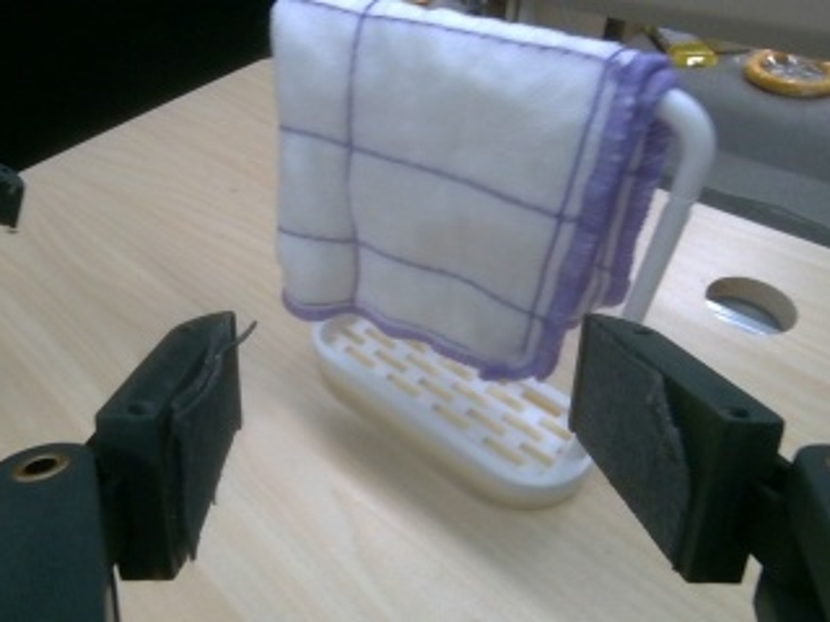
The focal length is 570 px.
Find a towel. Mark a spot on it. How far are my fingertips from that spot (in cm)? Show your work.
Where the fingertips would meet: pixel (398, 343), depth ≈ 11.2 cm
Towel: pixel (475, 136), depth ≈ 17.7 cm
Ahead = object depth − fingertip depth = 17.7 − 11.2 = 6.5 cm
Right of the fingertips ≈ 2.9 cm
Down from the fingertips ≈ -6.1 cm
Total distance = √(ahead² + right² + down²) = √(6.5² + 2.9² + (-6.1)²) = 9.4 cm
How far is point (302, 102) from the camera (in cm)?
20.6
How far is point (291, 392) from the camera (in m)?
0.33
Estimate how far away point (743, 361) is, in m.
0.32
